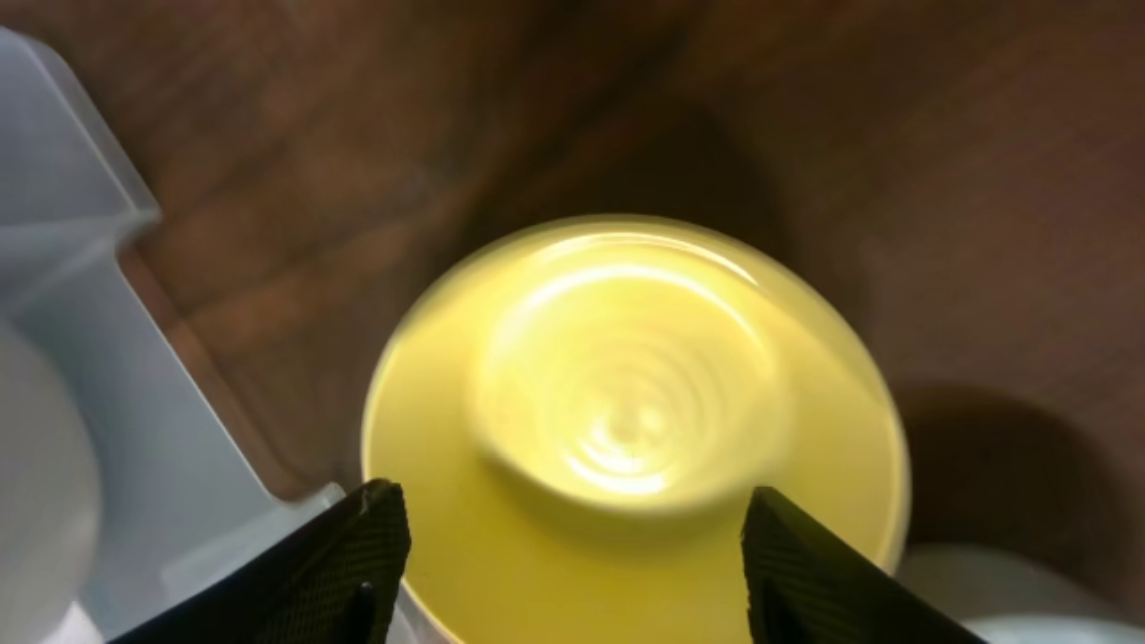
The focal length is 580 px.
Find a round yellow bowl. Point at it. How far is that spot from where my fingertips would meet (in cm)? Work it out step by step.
Where the fingertips would meet: at (566, 532), depth ≈ 9.5 cm
Round yellow bowl: at (621, 376), depth ≈ 17.0 cm
Ahead = object depth − fingertip depth = 17.0 − 9.5 = 7.5 cm
Right of the fingertips ≈ 1.6 cm
Down from the fingertips ≈ -1.8 cm
Straight-line distance = √(ahead² + right² + down²) = √(7.5² + 1.6² + (-1.8)²) = 7.9 cm
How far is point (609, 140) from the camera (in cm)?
15.7
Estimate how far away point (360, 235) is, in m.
0.173
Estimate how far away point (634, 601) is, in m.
0.169
